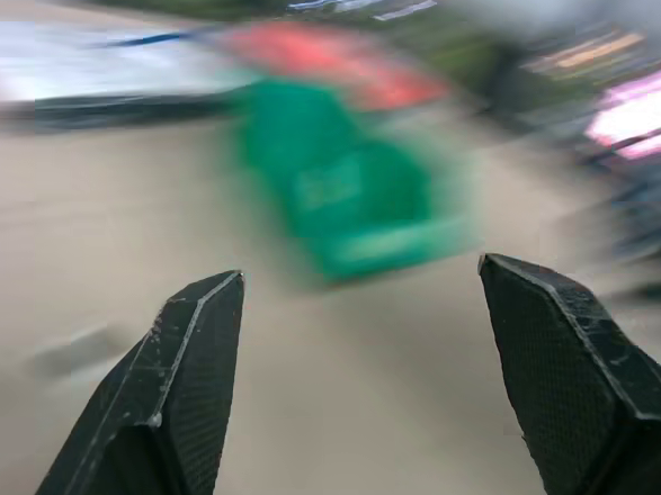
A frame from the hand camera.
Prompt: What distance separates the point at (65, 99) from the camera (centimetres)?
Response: 31.8 centimetres

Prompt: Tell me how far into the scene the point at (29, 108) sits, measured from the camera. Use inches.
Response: 12.1 inches

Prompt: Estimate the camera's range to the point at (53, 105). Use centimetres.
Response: 31.5 centimetres

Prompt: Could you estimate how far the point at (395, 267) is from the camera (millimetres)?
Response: 312 millimetres

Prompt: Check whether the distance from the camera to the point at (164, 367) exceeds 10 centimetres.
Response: No

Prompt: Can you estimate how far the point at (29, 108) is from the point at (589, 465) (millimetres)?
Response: 371 millimetres

